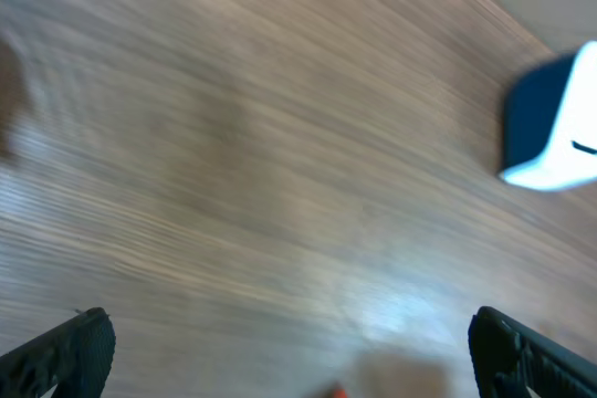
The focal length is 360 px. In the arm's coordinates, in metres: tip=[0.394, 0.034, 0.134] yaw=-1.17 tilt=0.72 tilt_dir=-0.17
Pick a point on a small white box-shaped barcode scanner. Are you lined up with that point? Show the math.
Small white box-shaped barcode scanner: pixel (571, 103)
Spot straight below the gripper: (190, 279)
Error right in the image ≈ 0.307 m
Error up in the image ≈ 0.149 m
Image right, in the arm's axes = (cos(yaw), sin(yaw)) = (cos(-1.17), sin(-1.17)) = (0.390, -0.921)
Image up, in the arm's axes = (-sin(yaw), cos(yaw)) = (0.921, 0.390)
Move = error right * image right + error up * image up = 0.307 * (0.390, -0.921) + 0.149 * (0.921, 0.390) = (0.257, -0.225) m
New position = tip + move = (0.394, 0.034) + (0.257, -0.225) = (0.651, -0.191) m
Length of the move = sqrt(0.257^2 + (-0.225)^2) = 0.342 m
Lined up (within 0.02 m)? 0.342 >= 0.02, so no
